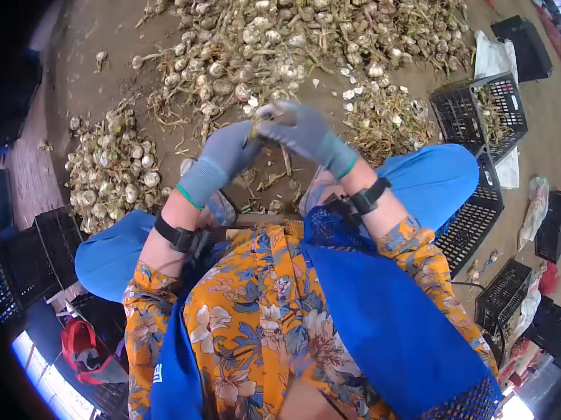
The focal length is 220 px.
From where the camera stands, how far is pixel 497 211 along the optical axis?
49.5 centimetres

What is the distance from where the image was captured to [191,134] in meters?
0.638

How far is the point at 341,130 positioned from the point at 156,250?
2.004 ft

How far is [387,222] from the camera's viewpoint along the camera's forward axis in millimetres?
299

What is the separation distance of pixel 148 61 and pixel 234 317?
2.894ft

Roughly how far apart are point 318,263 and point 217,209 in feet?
1.513

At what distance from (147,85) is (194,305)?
78.5cm

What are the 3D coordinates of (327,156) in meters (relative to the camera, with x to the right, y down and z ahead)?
(0.066, -0.078, 0.298)

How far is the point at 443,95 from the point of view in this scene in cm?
53.3

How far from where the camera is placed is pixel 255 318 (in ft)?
0.611

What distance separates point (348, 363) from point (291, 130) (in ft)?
0.934

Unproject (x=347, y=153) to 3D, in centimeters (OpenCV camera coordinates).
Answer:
(9.5, -8.2, 29.5)

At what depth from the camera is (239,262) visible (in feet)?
0.803

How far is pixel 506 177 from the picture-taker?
0.615 metres

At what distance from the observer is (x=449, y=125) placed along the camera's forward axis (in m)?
0.586

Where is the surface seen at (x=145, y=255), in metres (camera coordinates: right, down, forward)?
(-0.206, 0.068, 0.274)

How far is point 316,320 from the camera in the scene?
0.174 m
